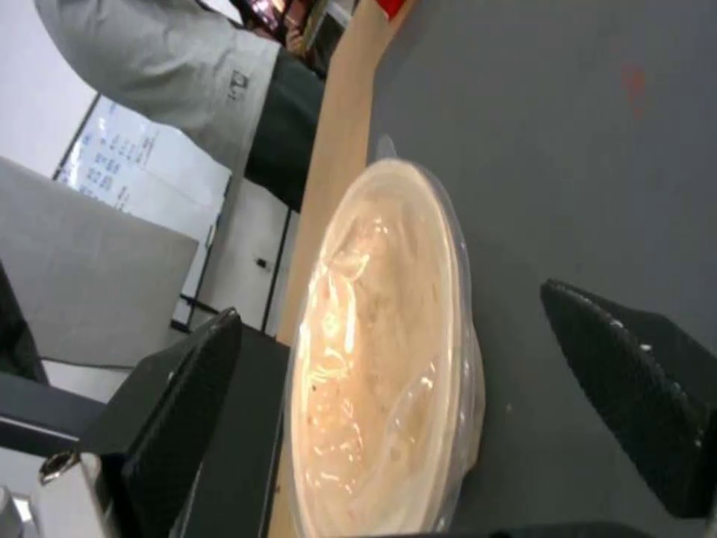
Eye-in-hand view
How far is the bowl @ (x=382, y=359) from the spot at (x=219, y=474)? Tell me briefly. Somewhere around 0.247 m.
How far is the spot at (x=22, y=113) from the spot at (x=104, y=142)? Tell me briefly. Somewhere around 0.399 m.
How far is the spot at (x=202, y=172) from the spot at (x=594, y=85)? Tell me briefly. Somewhere around 2.776 m.
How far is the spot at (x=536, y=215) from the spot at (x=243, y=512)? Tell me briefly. Somewhere around 0.354 m.
